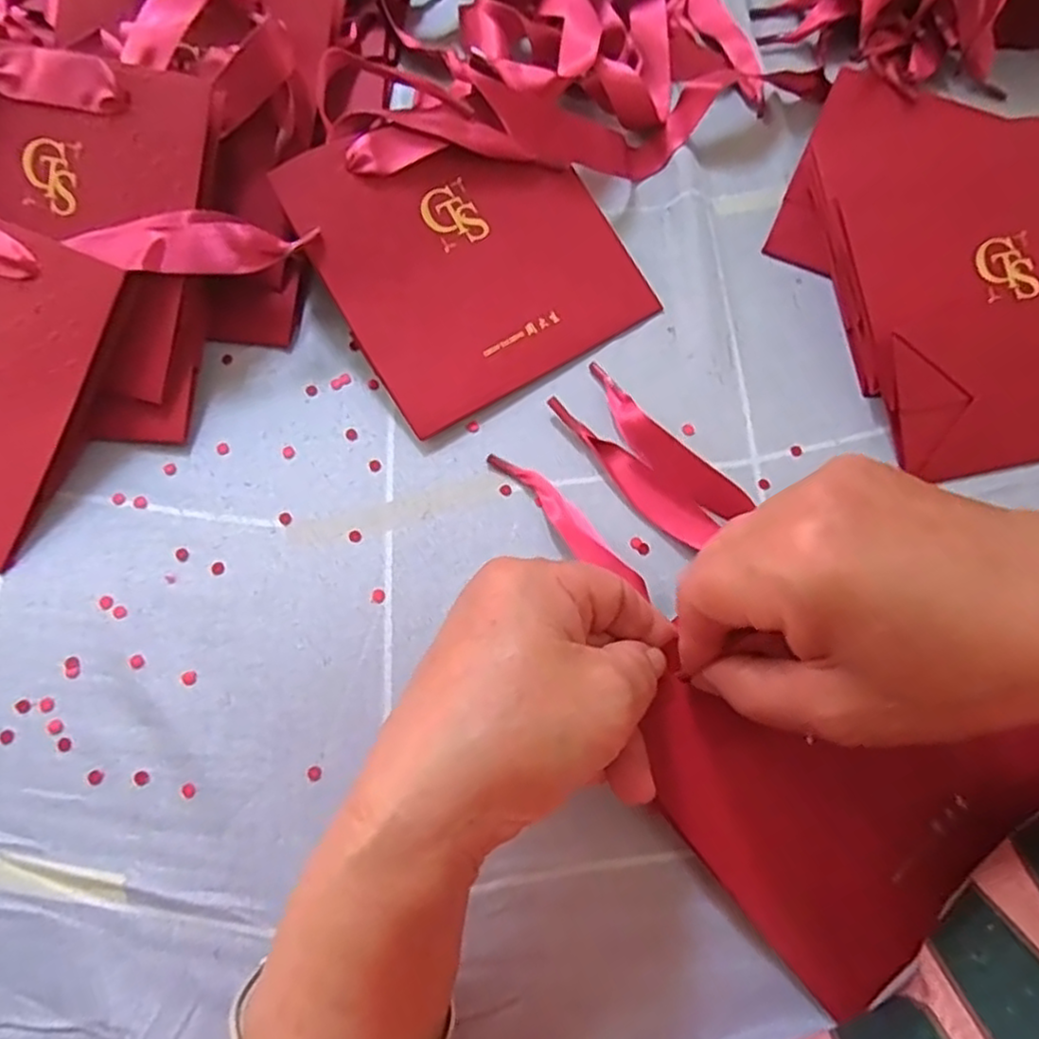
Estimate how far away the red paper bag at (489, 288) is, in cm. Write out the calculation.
Endpoints: (341, 138), (494, 403)
Physical size ≈ 14.6 cm
Apparent size = √((494 - 341)² + (403 - 138)²) = 306 px
Focal length ≈ 700 px
Distance = focal length · physical size / apparent size = 700 · 14.6 / 306 = 33.4 cm
